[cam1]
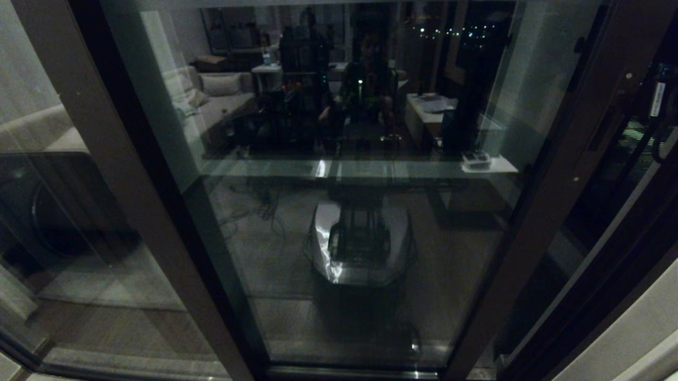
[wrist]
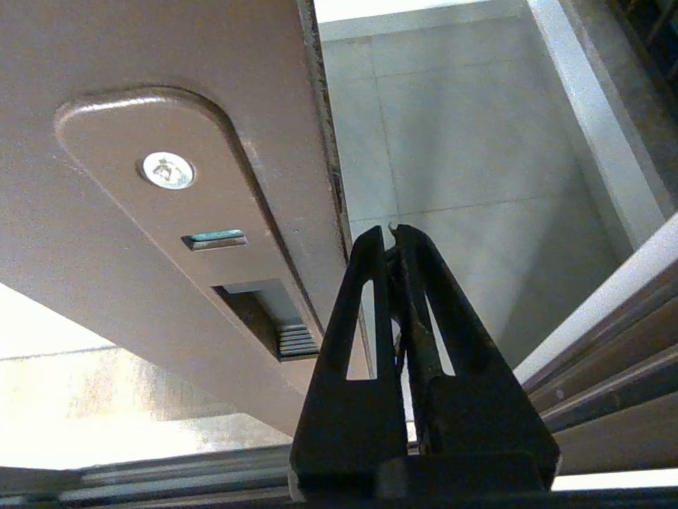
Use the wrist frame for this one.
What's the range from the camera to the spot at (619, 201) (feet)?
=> approx. 4.0 feet
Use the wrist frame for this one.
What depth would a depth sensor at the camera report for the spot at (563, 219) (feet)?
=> approx. 4.4 feet
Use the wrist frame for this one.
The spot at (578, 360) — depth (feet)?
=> approx. 1.4 feet
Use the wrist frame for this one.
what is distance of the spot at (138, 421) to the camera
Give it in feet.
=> approx. 4.0 feet
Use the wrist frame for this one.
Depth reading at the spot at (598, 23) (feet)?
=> approx. 4.2 feet
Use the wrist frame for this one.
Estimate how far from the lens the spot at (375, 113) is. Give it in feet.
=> approx. 5.3 feet
